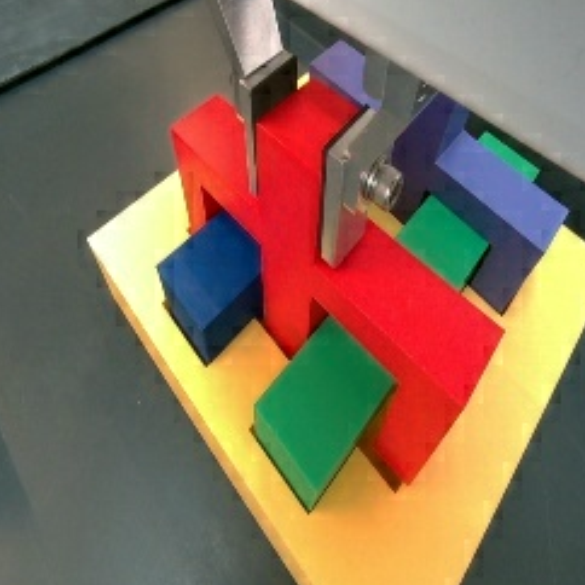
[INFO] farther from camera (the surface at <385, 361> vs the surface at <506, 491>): The surface at <506, 491>.
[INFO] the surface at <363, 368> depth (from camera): 17 centimeters.
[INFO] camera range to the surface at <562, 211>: 19 centimeters.
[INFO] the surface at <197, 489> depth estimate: 22 centimeters.
